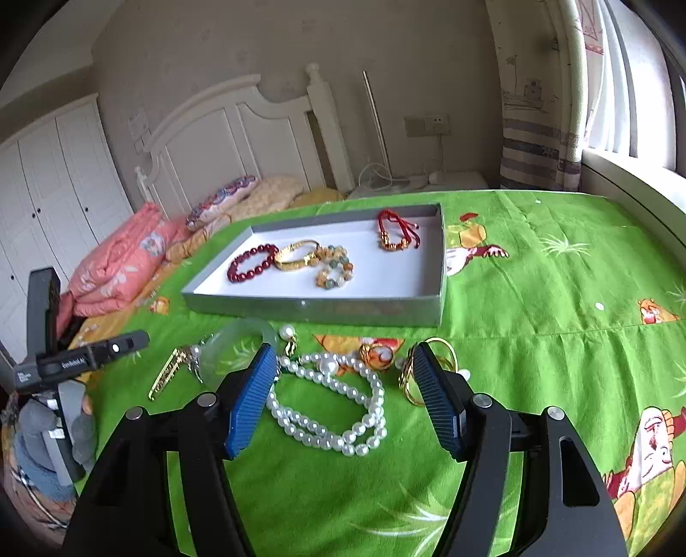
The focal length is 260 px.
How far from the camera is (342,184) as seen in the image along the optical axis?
107.3cm

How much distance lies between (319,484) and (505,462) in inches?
4.46

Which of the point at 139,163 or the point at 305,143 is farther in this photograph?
the point at 139,163

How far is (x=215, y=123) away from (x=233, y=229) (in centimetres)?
94.4

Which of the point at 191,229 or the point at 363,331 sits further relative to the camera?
the point at 191,229

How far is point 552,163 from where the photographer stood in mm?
493

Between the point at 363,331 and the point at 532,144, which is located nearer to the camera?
the point at 363,331

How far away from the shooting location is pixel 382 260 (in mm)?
278

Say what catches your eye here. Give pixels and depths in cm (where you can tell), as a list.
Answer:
- red cord bracelet [397, 234]
- pearl necklace [330, 403]
- mixed bead bracelet [335, 270]
- grey tray [309, 311]: 21.7 cm
- dark red bead bracelet [251, 268]
- gold pendant [377, 356]: 18.4 cm

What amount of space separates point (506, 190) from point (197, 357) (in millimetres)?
482

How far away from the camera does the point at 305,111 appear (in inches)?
35.95

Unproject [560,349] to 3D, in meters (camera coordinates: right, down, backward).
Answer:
(0.150, 0.046, -0.134)

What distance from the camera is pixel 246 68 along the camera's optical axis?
848 mm

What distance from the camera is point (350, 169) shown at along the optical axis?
3.452 ft

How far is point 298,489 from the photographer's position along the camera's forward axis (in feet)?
0.379

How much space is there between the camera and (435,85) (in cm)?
74.0

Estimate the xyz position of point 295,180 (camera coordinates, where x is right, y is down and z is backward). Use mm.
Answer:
(-223, -463, -1107)

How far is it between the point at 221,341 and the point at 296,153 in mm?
1042
